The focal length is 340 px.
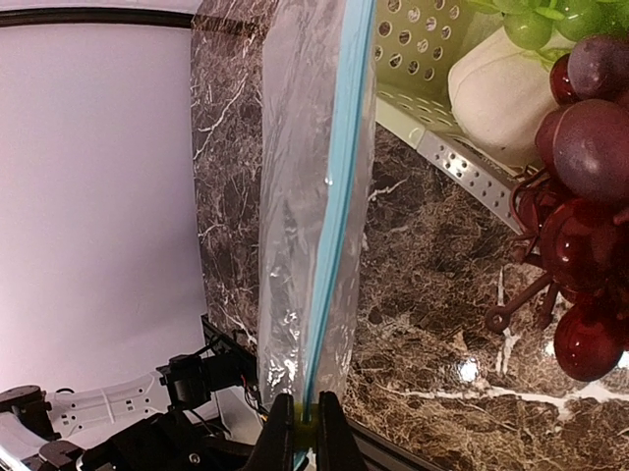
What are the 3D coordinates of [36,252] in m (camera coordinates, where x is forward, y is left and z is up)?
(0.533, 0.545, -0.033)

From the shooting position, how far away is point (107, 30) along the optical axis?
58.9 cm

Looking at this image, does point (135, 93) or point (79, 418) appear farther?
point (135, 93)

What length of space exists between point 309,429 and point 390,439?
25.4cm

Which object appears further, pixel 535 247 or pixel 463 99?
pixel 463 99

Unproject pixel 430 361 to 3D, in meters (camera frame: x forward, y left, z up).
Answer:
(0.236, -0.097, -0.097)

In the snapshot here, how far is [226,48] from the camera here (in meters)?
0.486

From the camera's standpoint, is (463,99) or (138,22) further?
(138,22)

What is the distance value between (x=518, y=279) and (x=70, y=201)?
2.414 feet

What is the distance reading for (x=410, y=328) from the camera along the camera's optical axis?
9.90 inches

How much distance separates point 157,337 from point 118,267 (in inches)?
6.99

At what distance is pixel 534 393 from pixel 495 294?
0.238ft

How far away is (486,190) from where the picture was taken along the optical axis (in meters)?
0.110

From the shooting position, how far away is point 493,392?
19.0 centimetres

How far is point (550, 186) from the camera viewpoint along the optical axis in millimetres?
70

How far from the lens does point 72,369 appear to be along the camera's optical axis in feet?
1.856

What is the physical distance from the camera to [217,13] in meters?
0.515
